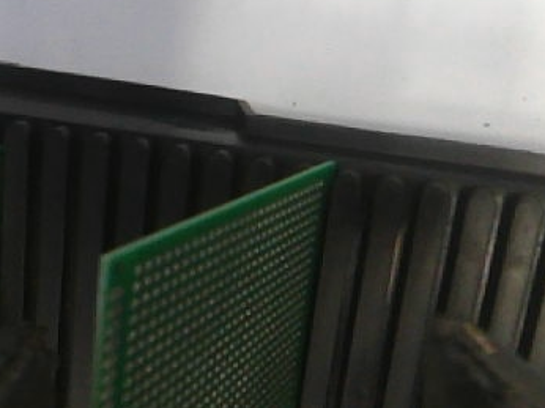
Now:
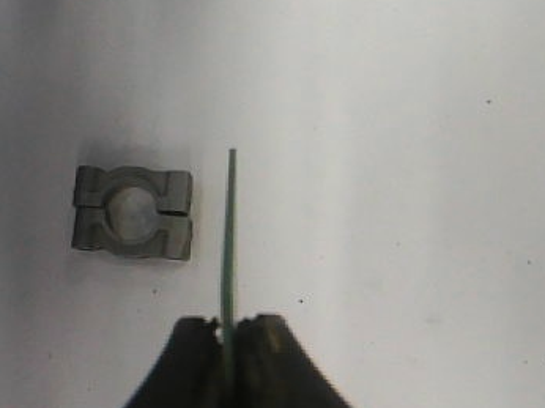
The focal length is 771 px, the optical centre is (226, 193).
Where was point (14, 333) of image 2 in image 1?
out of view
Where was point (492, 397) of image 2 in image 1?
out of view
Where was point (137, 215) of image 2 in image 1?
out of view
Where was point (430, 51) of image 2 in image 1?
out of view
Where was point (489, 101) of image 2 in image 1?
out of view
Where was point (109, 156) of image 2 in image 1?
out of view
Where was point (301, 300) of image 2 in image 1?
out of view
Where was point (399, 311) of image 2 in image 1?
out of view
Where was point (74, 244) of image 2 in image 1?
out of view
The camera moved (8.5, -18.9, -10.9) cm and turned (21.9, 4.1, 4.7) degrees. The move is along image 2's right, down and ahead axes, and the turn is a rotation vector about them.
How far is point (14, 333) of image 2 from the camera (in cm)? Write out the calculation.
Same point in image 1: out of view, so can't triangulate
Depth ≈ 34.4 cm
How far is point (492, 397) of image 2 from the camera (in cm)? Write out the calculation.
Same point in image 1: out of view, so can't triangulate
Depth ≈ 31.8 cm
